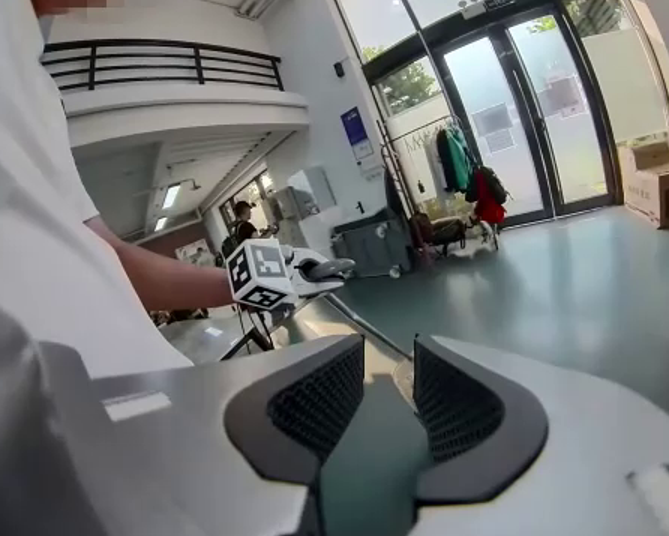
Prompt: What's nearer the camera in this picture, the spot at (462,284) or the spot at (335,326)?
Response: spot at (462,284)

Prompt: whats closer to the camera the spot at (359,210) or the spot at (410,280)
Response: spot at (410,280)

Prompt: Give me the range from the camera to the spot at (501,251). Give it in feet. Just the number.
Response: 6.3

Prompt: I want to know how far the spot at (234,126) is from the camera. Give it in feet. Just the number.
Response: 7.7

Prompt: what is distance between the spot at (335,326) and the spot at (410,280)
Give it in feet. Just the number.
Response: 3.0

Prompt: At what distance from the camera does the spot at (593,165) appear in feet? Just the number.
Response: 4.2

